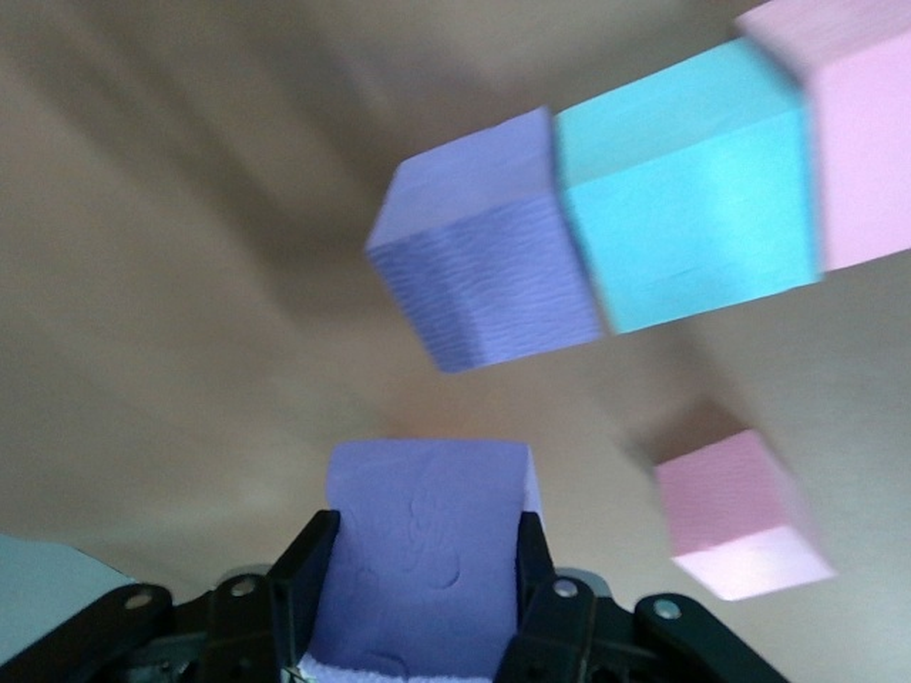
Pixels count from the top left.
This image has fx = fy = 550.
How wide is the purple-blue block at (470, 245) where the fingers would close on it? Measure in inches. 2.3 in
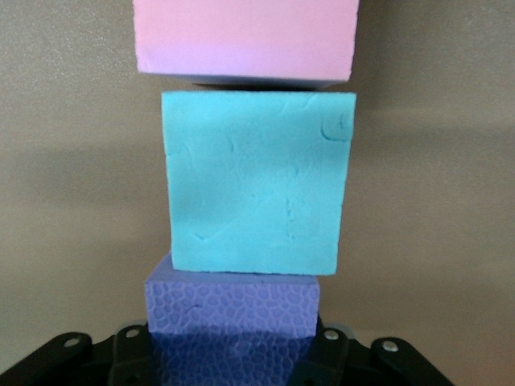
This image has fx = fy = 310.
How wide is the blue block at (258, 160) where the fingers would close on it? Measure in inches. 2.2 in
